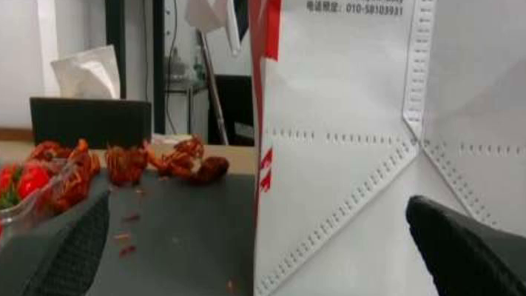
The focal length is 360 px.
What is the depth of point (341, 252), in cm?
24.0
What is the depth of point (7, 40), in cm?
78.2
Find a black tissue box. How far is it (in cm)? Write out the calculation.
Location: (108, 122)
Endpoints: (32, 121), (150, 125)
Apparent size = sqrt((150 - 32)^2 + (125 - 121)^2) = 118 px
Real size: about 24.5 cm
Distance = focal length * real size / apparent size = 360 * 24.5 / 118 = 74.7 cm
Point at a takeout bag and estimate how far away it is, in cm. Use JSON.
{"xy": [416, 44], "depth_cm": 21.5}
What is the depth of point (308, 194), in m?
0.237
